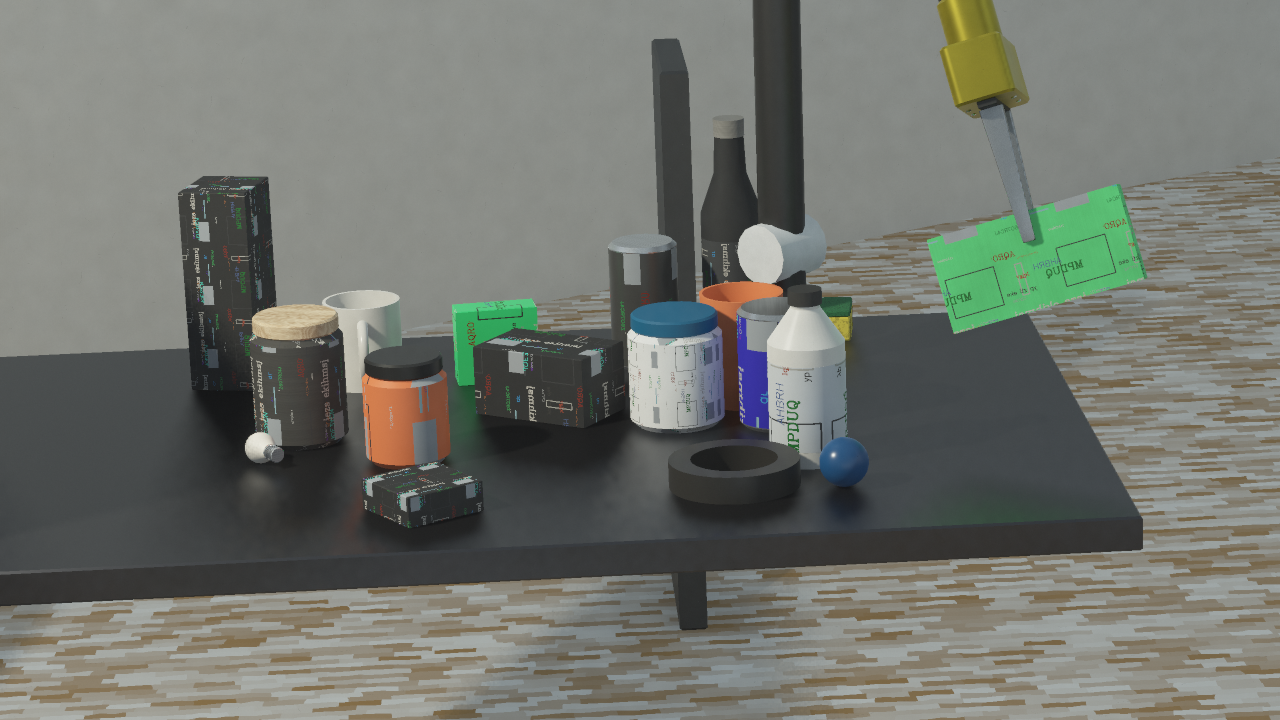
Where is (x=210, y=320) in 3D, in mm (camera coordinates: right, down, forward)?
(-410, -38, 3581)

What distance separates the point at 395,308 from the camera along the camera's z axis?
3.573 m

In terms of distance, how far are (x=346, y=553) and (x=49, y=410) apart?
56.2 cm

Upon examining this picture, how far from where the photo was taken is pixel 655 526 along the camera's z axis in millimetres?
3141

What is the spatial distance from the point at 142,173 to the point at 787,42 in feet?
10.659

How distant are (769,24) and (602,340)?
0.333m

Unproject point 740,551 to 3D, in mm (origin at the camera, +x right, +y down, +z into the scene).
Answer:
(83, 159, 3111)

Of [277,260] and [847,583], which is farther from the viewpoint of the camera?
[277,260]

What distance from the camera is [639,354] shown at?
339.1 centimetres

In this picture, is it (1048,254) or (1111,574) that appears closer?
(1048,254)

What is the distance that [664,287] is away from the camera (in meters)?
3.589

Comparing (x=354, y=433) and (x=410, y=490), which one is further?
(x=354, y=433)

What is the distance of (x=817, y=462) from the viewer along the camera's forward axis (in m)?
3.279

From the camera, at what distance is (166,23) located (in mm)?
6552

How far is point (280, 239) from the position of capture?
6.764m

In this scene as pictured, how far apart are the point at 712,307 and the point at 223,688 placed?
74.63 inches

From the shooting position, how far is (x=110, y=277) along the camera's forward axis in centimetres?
659.3
